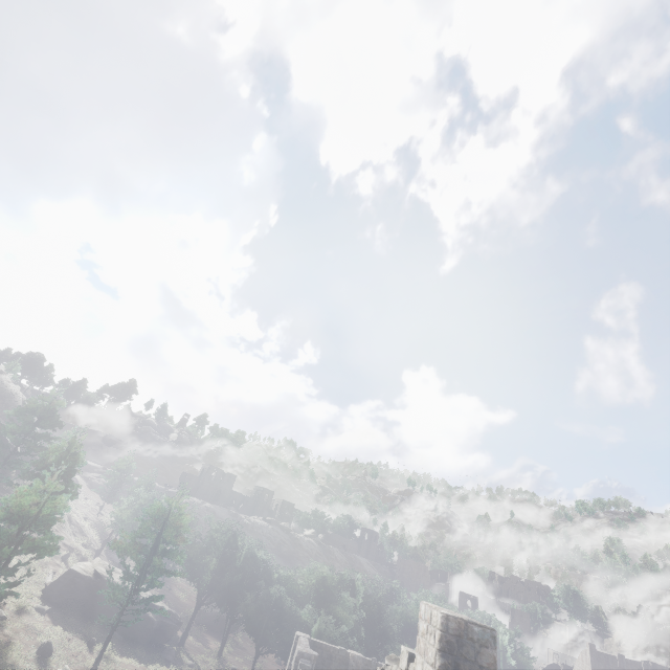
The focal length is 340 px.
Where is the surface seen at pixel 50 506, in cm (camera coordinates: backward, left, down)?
(-1994, 1692, 1019)

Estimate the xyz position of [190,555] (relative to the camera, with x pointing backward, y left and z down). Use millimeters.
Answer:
(-38750, 16771, 25490)

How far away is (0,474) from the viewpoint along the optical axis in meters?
35.3

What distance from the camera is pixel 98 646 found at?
82.7ft

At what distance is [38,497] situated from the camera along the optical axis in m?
19.6

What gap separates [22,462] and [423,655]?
46.8m

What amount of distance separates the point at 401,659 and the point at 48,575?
38474mm

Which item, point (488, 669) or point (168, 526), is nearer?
point (488, 669)

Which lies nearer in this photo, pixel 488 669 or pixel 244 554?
pixel 488 669

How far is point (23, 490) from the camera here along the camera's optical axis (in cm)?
1930

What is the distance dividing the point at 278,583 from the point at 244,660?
11433 millimetres

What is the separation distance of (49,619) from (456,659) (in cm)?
3381

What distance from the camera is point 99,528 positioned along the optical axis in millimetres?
58969

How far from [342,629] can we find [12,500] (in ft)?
105

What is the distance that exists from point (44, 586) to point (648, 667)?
107 metres

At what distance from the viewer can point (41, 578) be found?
30.7 meters

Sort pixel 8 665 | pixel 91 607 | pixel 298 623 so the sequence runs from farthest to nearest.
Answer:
pixel 298 623 > pixel 91 607 > pixel 8 665

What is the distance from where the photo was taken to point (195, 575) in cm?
3800

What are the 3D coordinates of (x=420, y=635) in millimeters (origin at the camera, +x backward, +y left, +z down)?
(-8148, -2075, 7321)

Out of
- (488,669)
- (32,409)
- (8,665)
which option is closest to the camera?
(488,669)

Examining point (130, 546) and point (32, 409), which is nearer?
point (130, 546)

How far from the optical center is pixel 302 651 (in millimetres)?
25297

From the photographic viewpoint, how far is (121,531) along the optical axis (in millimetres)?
25453
